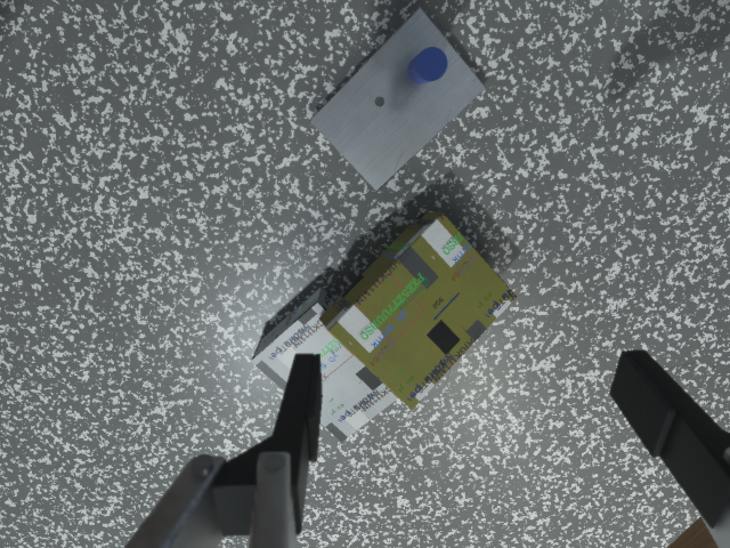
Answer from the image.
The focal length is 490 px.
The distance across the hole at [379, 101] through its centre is 0.2 inches.
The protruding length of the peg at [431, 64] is 1.5 inches.
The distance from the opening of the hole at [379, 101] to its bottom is 0.3 inches.
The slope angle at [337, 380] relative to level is 0 degrees.
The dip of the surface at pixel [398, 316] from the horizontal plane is 19 degrees.
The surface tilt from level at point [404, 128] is 0 degrees.
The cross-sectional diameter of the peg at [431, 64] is 0.5 inches.
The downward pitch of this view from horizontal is 71 degrees.
